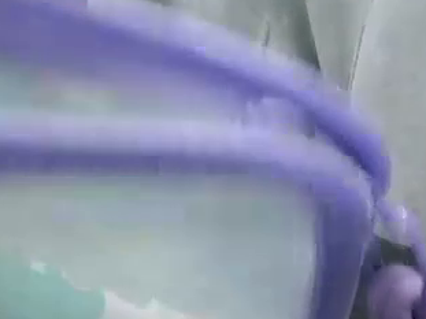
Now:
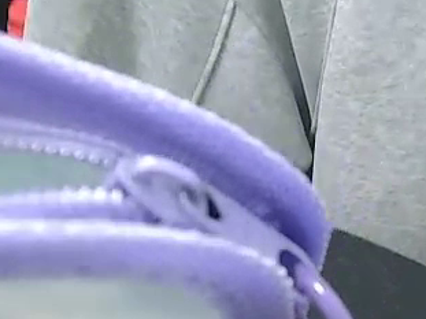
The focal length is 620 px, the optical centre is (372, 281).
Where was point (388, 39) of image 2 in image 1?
[413, 53]
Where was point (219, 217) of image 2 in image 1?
moved
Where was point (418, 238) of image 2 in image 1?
out of view
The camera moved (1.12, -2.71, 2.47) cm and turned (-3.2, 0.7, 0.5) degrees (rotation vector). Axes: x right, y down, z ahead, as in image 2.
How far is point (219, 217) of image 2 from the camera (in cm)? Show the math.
In image 1: it moved, so can't triangulate
Depth ≈ 9.8 cm
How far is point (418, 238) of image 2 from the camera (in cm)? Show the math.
In image 1: out of view, so can't triangulate
Depth ≈ 47.2 cm
